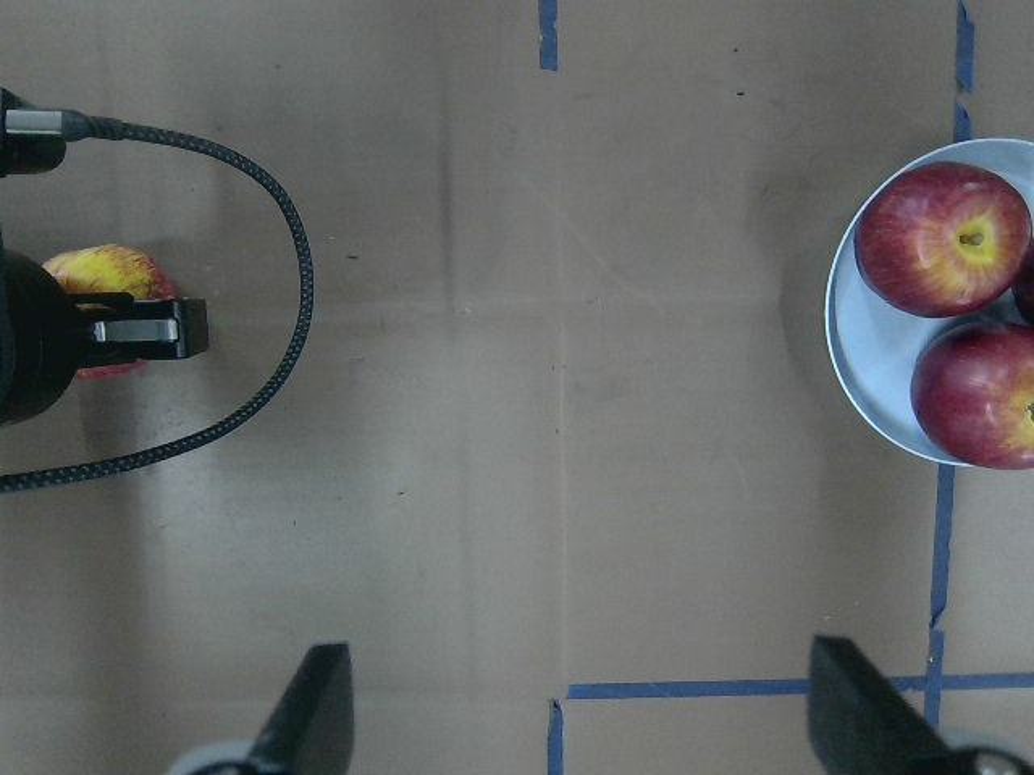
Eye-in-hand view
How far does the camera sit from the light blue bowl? 43.3 cm
